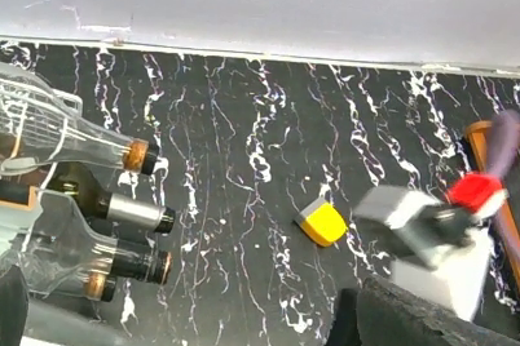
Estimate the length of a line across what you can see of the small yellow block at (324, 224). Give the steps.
Real size ≈ 5.2 cm
Opposite edges: (307, 207), (338, 238)
Size in pixels = √((338 − 307)² + (238 − 207)²) = 44 px
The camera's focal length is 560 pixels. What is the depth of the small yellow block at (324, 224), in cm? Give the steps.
Depth = focal length × real size / size in pixels = 560 × 5.2 / 44 = 66.2 cm
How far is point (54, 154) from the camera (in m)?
0.479
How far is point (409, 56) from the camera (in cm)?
86.4
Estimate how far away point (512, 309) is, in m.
0.699
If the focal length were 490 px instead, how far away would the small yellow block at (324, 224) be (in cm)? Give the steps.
Depth = focal length × real size / size in pixels = 490 × 5.2 / 44 = 57.9 cm
